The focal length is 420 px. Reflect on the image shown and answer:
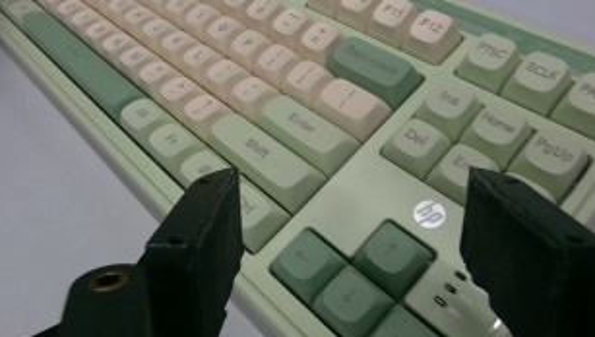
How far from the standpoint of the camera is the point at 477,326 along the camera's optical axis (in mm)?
114

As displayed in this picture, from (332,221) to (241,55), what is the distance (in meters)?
0.093

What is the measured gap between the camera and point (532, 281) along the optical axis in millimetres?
69

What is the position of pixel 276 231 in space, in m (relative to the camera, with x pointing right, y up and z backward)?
(-0.007, -0.021, -0.144)

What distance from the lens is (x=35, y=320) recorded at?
0.545 feet

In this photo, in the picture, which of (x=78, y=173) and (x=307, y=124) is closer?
(x=307, y=124)

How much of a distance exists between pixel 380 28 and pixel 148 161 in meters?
0.111

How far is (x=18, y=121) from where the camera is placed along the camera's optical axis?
0.241 m

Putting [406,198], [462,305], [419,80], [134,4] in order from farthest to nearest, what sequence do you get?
[134,4] > [419,80] > [406,198] > [462,305]

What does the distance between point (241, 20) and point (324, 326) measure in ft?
0.495

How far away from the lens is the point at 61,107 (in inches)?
9.25

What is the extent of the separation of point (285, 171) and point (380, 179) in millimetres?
33

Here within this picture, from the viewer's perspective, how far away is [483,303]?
11.7cm

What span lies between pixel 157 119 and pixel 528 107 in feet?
0.472

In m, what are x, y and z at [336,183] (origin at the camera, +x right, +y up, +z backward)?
(0.014, -0.005, -0.148)

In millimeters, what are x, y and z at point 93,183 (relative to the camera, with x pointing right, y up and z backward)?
(-96, -7, -203)

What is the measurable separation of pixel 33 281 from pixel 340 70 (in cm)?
15.3

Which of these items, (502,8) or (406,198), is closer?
(406,198)

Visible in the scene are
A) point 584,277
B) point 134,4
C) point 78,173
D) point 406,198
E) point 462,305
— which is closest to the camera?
point 584,277

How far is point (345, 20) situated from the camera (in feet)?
0.622

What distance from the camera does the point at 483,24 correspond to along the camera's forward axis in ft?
0.565

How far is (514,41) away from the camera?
163 mm

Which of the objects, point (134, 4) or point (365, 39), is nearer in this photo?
point (365, 39)
